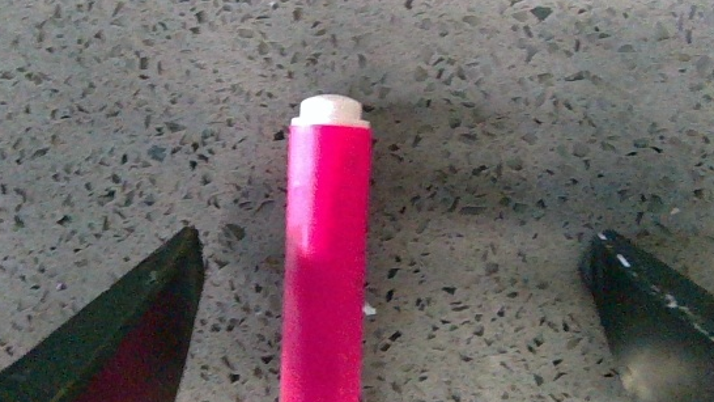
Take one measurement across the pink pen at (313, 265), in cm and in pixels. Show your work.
Physical span ≈ 1.5 cm
Edge pixels: (286, 265), (365, 267)
Apparent span = √((365 − 286)² + (267 − 265)²) = 79 px
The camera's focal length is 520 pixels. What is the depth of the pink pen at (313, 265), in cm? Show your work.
Depth = focal length × physical span ÷ apparent span = 520 × 1.5 ÷ 79 = 9.9 cm
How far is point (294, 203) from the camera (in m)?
0.097
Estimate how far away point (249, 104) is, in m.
0.110
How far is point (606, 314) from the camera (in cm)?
9.4
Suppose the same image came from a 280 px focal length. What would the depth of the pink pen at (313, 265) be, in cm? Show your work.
Depth = focal length × physical span ÷ apparent span = 280 × 1.5 ÷ 79 = 5.3 cm
